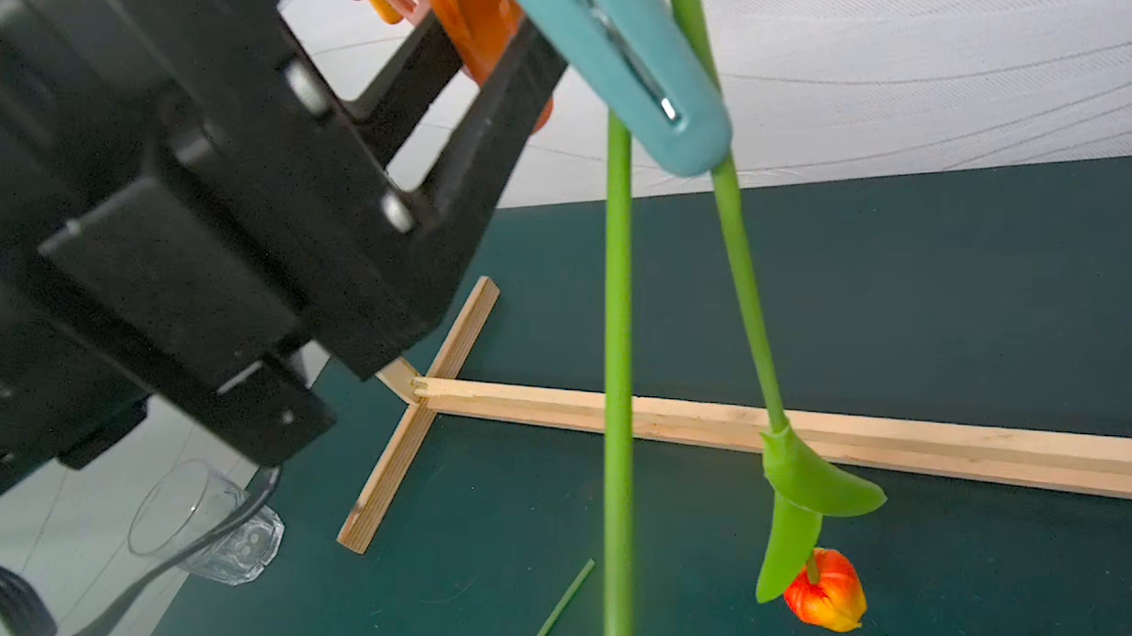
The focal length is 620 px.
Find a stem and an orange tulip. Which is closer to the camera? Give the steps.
Stem: at (542, 634), depth ≈ 41.3 cm
Orange tulip: at (824, 595), depth ≈ 32.4 cm
Comparison: 32.4 < 41.3
Closer: orange tulip
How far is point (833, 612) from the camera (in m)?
0.327
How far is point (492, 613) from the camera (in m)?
0.441
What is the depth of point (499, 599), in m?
0.445
